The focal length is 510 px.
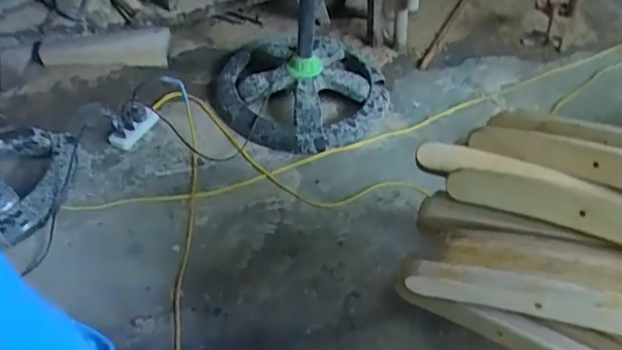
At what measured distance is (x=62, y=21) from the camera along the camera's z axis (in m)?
1.21

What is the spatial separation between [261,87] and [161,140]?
1.119 feet

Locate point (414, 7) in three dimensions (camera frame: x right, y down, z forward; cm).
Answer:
(36.2, -58.4, 178.8)

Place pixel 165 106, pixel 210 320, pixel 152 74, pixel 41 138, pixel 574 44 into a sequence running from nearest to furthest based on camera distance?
pixel 210 320, pixel 41 138, pixel 152 74, pixel 165 106, pixel 574 44

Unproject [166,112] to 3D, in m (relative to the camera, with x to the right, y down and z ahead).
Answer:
(-0.438, -0.190, 1.557)

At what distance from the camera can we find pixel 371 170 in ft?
4.72

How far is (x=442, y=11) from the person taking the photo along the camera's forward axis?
1.99m

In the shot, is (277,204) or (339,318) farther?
(277,204)

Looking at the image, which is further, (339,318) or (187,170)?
(187,170)

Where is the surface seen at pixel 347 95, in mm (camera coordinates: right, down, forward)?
(108, -236, 1527)

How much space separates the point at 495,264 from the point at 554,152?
160 millimetres

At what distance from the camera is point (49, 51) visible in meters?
1.34

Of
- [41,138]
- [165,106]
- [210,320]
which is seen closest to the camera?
[210,320]

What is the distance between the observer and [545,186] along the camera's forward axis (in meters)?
0.58

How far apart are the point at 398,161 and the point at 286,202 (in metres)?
0.39

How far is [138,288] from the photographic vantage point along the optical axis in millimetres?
1037

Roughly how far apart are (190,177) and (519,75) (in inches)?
45.05

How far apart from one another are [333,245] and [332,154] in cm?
30.7

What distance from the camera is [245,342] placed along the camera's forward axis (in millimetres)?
982

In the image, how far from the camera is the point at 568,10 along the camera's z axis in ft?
6.52

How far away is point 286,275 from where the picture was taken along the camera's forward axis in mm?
1102

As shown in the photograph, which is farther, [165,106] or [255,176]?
[165,106]

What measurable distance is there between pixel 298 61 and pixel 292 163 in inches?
16.53
